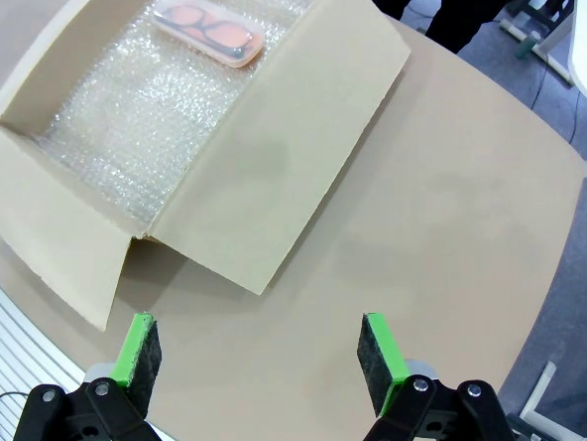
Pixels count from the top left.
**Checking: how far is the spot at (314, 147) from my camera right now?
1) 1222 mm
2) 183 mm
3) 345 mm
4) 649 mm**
3

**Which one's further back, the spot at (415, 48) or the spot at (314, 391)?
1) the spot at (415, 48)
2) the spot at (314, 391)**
1

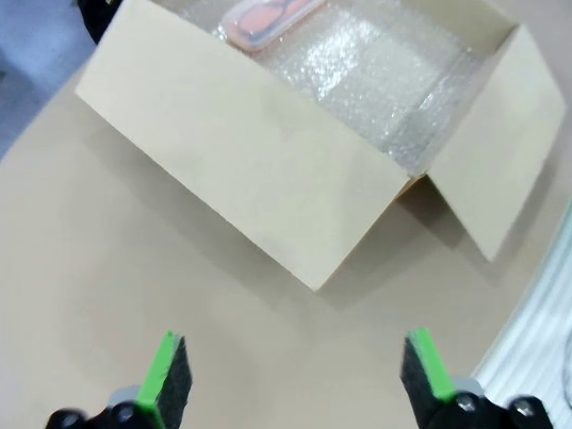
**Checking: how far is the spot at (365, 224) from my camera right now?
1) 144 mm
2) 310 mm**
2

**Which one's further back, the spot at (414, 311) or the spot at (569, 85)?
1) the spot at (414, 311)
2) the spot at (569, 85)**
2

